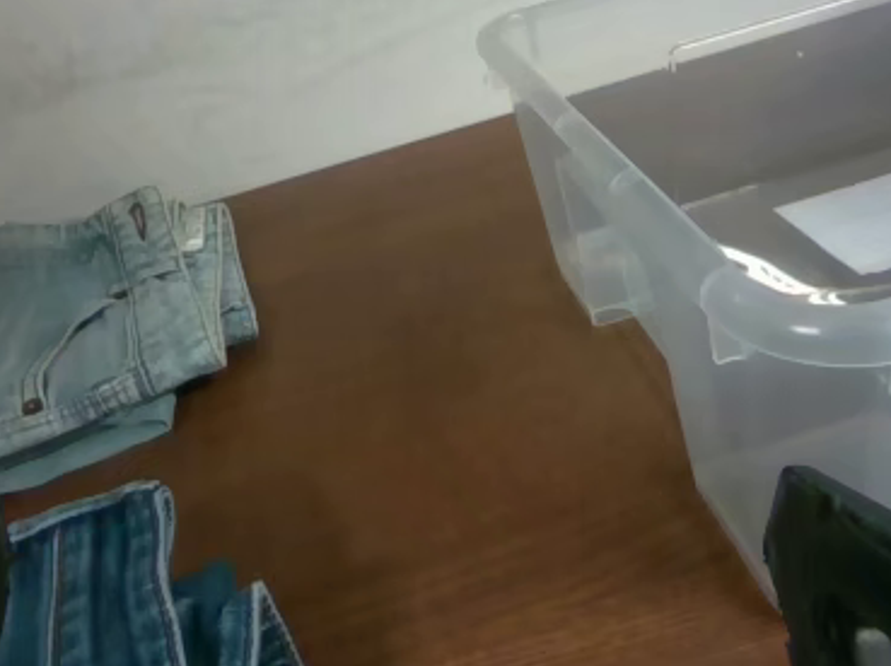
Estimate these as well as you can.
Would you need to slide right to line up with the jeans seen at <92, 310>?
Answer:
no
How far in the gripper's pointing direction does the jeans seen at <92, 310> lie beyond the fingertips? [centimetres] Reply in plain English.
Answer:
About 33.2 cm, forward only.
